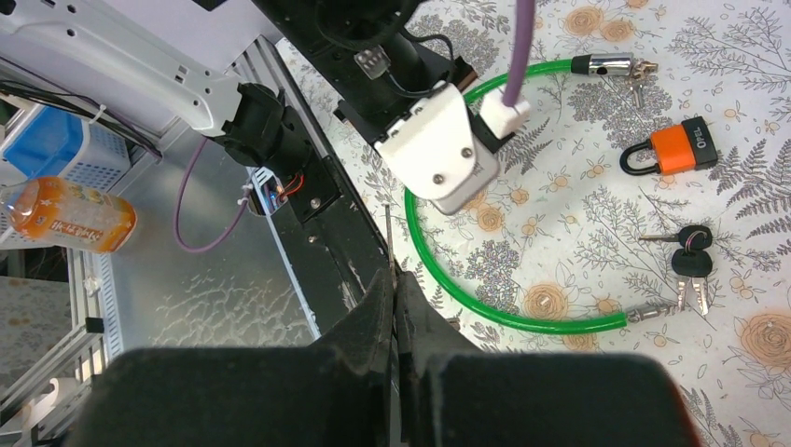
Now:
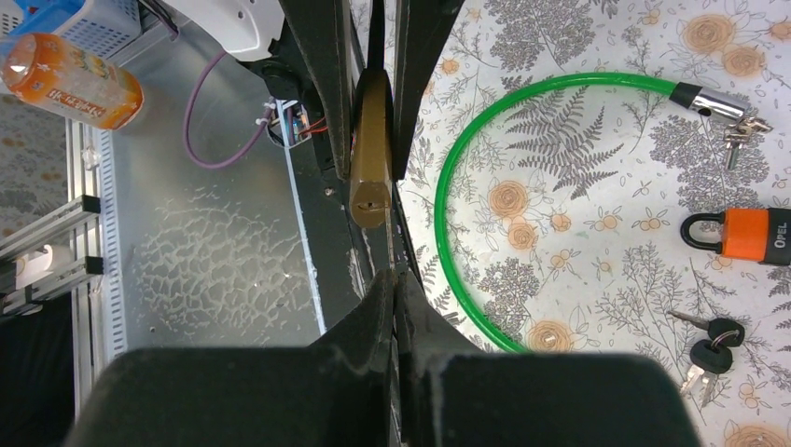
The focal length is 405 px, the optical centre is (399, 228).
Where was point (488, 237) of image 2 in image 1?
[461, 230]
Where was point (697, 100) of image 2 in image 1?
[591, 64]
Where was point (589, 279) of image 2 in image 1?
[560, 235]
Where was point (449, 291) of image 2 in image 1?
[440, 290]
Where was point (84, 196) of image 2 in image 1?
[87, 319]
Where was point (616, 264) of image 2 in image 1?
[579, 213]
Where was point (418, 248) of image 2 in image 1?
[402, 261]
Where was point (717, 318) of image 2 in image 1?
[683, 228]
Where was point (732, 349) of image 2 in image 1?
[707, 250]
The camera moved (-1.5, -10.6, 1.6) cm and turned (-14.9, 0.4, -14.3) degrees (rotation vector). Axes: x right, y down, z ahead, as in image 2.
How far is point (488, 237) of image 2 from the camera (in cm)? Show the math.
In image 1: (461, 230)
Lens distortion: small
Corrected for the turn = (461, 230) rotated by (14.9, -0.4, 14.3) degrees = (471, 139)
Shift in y = 139 − 237 = -98 px
Pixels from centre = 139 − 228 = -89 px
Depth = (focal length × move down − pixels from centre × move ahead) / shift = (405 × (-10.6) − (-89) × 1.6) / (-98) = (-4293 − (-142.4)) / (-98) = -4150.6 / (-98) = 42.4 cm
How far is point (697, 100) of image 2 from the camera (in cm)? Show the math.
In image 1: (591, 64)
Lens distortion: small
Corrected for the turn = (591, 64) rotated by (14.9, -0.4, 14.3) degrees = (667, -10)
Shift in y = -10 − 100 = -110 px
Pixels from centre = -10 − 228 = -238 px
Depth = (focal length × move down − pixels from centre × move ahead) / shift = (405 × (-10.6) − (-238) × 1.6) / (-110) = (-4293 − (-380.8)) / (-110) = -3912.2 / (-110) = 35.6 cm
